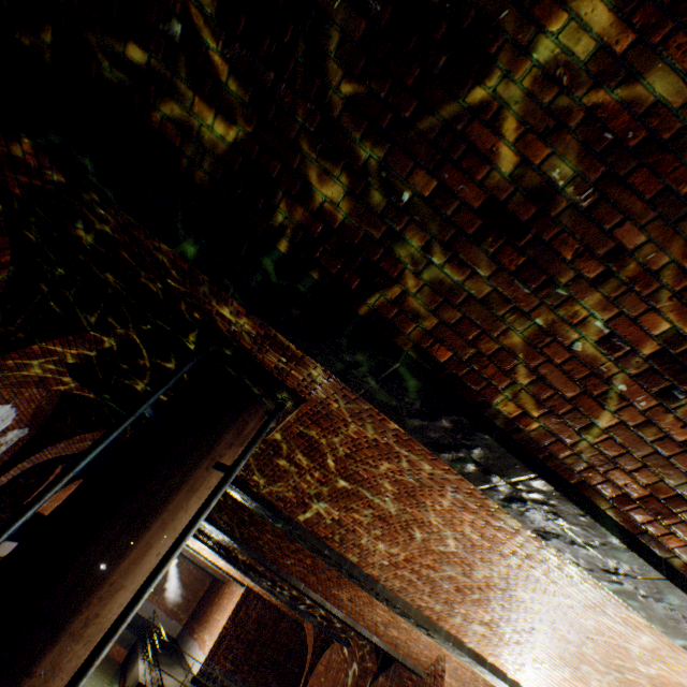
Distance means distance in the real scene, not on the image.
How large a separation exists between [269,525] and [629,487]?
8338 millimetres

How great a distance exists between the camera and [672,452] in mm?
2137

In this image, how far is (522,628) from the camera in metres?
5.60

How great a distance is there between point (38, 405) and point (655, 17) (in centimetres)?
1106

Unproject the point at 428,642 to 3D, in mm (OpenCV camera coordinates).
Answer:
(2314, 8105, 9312)

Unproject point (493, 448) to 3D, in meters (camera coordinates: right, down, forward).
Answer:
(1.05, 0.73, 2.41)

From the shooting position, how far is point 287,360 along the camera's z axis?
3.38 m

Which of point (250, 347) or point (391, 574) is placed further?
point (391, 574)

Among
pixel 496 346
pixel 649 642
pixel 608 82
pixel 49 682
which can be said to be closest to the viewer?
pixel 608 82

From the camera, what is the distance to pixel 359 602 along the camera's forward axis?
379 inches

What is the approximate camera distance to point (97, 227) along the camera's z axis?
11.3 ft

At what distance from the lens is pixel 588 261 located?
1757mm

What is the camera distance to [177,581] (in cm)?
2422

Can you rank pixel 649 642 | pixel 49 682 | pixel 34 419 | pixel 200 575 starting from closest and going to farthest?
1. pixel 49 682
2. pixel 649 642
3. pixel 34 419
4. pixel 200 575

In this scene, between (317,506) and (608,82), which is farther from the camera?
(317,506)

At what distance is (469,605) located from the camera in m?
5.82

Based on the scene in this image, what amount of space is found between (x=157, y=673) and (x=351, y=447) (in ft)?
61.5

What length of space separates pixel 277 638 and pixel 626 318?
865 inches

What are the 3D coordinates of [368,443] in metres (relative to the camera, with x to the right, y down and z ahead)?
(0.29, 1.14, 3.91)

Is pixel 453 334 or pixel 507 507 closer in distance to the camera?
pixel 453 334

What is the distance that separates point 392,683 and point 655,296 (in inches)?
664

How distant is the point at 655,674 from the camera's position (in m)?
4.53

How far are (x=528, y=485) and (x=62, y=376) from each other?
7352mm
